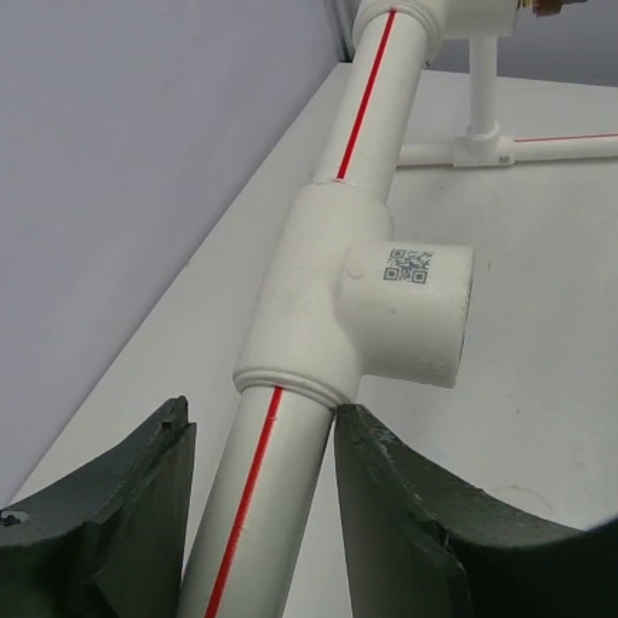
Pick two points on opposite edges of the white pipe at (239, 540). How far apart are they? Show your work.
Real size: about 2.1 cm
Opposite edges: (199, 530), (296, 555)
Size in pixels = sqrt((296 - 199)^2 + (555 - 530)^2) = 100 px
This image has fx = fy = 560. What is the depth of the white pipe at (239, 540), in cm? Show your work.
Depth = focal length * real size / size in pixels = 560 * 2.1 / 100 = 11.8 cm
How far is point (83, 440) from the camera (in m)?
0.545
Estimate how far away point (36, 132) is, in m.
0.437
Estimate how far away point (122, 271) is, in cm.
54.8
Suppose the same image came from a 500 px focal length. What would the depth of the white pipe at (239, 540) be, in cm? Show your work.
Depth = focal length * real size / size in pixels = 500 * 2.1 / 100 = 10.5 cm
